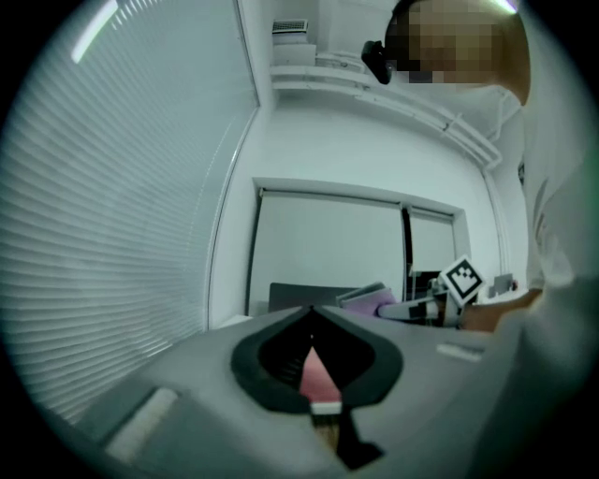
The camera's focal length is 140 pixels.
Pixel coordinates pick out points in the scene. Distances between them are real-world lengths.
Calculate the distance from the spot at (370, 198) to the spot at (227, 155).
=> 116.7 cm
Check which of the spot at (370, 198) and the spot at (200, 308) is farther from the camera.
=> the spot at (370, 198)
Depth reading at the spot at (261, 225)?
=> 113.3 cm
